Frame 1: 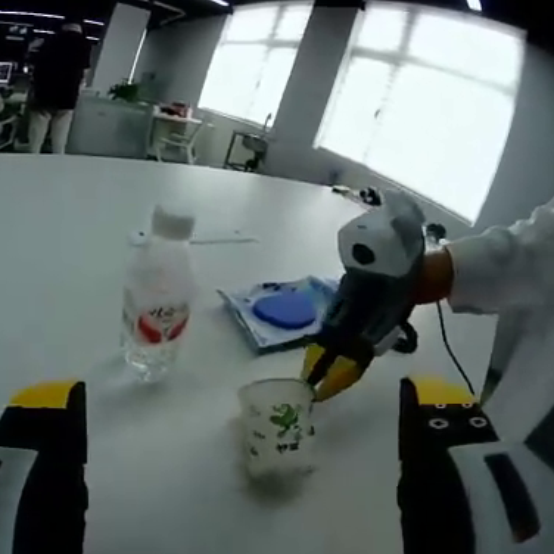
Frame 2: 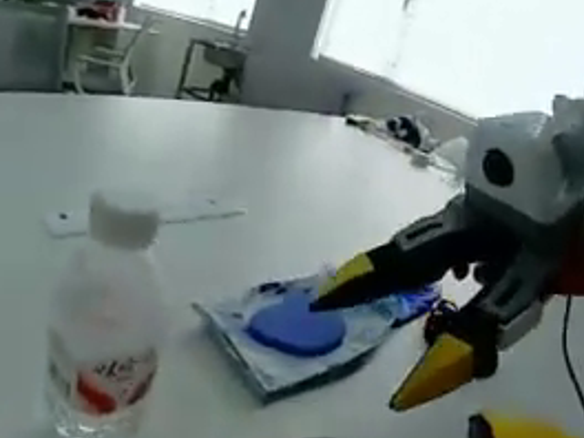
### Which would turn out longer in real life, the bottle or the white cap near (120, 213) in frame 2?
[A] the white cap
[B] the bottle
[B]

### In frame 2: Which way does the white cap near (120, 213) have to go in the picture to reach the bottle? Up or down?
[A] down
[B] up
[A]

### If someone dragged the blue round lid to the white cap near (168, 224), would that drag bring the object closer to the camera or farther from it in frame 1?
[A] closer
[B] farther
[A]

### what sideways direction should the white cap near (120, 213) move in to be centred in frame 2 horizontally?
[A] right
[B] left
[A]

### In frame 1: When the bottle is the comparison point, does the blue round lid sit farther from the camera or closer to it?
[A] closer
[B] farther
[B]

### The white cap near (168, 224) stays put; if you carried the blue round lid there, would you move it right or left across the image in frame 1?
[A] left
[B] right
[A]

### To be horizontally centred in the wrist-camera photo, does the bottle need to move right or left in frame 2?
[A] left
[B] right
[B]

